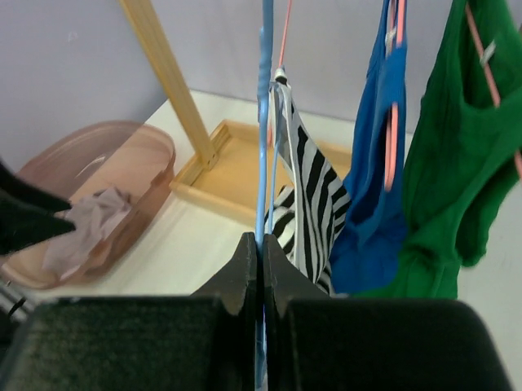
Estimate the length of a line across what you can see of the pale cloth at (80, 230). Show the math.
Physical size ~ 21.3 cm
Edge pixels: (46, 269), (117, 189)
Size in pixels = sqrt((117 - 46)**2 + (269 - 189)**2) = 107 px
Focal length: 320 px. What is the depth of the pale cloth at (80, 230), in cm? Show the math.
Depth = focal length * physical size / size in pixels = 320 * 21.3 / 107 = 63.7 cm
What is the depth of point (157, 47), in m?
0.546
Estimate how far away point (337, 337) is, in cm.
3.1
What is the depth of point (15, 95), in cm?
69.7
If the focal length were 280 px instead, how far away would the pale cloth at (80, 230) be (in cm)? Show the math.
Depth = focal length * physical size / size in pixels = 280 * 21.3 / 107 = 55.7 cm
